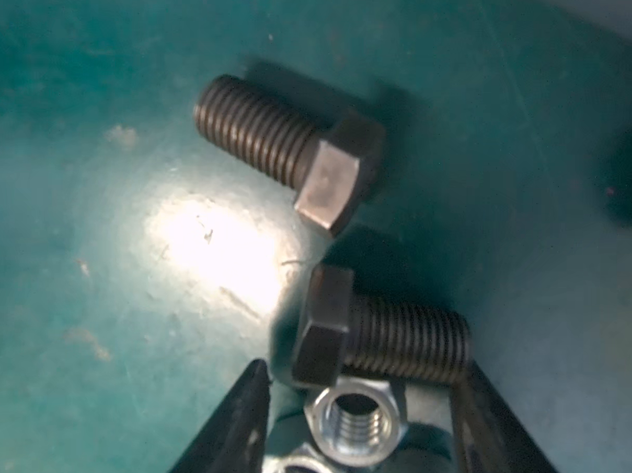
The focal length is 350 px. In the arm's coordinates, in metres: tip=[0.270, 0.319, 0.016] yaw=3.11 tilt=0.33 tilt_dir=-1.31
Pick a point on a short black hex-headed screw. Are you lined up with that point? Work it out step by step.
Short black hex-headed screw: at (381, 329)
Going straight down, the gripper lands at: (365, 388)
Offset right in the picture ≈ 0.004 m
Offset up in the picture ≈ 0.024 m
Picture right, in the arm's axes = (cos(yaw), sin(yaw)) = (cos(3.11), sin(3.11)) = (-1.000, 0.032)
Picture up, in the arm's axes = (-sin(yaw), cos(yaw)) = (-0.032, -1.000)
Move = offset right × picture right + offset up × picture up = 0.004 × (-1.000, 0.032) + 0.024 × (-0.032, -1.000) = (-0.005, -0.024) m
New position = tip + move = (0.270, 0.319) + (-0.005, -0.024) = (0.265, 0.295) m
Distance to move = √((-0.005)² + (-0.024)²) = 0.025 m
Lined up (within 0.02 m)? 0.025 ≥ 0.02, so no
